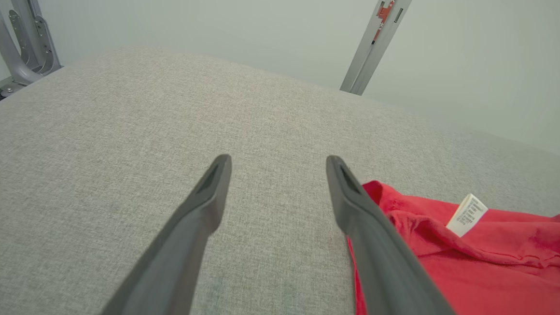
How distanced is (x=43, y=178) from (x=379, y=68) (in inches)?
29.91

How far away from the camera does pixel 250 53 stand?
0.689 metres

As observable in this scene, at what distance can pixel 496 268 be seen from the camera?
0.209 metres

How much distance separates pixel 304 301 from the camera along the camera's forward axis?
164mm

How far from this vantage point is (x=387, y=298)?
0.059 m

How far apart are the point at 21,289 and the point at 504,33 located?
3.190 ft

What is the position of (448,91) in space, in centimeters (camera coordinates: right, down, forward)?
(51.2, -20.2, 70.9)

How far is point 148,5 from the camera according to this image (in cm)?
62.3

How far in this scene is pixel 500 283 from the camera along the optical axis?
20.1 cm

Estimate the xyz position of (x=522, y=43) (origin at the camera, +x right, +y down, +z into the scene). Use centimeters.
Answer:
(65.5, -30.6, 60.5)

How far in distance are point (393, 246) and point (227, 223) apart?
0.469 feet

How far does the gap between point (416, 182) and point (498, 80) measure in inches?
26.74

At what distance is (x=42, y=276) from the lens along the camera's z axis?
0.138 meters

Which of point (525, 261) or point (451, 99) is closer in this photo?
point (525, 261)

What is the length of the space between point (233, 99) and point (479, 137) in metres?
0.440

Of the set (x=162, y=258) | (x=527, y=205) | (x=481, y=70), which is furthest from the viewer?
(x=481, y=70)

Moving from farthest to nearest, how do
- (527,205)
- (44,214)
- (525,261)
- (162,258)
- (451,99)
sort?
(451,99) > (527,205) > (525,261) > (44,214) > (162,258)

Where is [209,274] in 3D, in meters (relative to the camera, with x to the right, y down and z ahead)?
(-0.048, 0.080, 0.161)

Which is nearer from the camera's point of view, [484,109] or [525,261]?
[525,261]

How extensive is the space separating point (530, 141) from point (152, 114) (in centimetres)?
114.1

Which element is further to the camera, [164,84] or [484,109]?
[484,109]

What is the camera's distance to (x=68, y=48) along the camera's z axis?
2.371 feet

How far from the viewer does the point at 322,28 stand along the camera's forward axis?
629mm
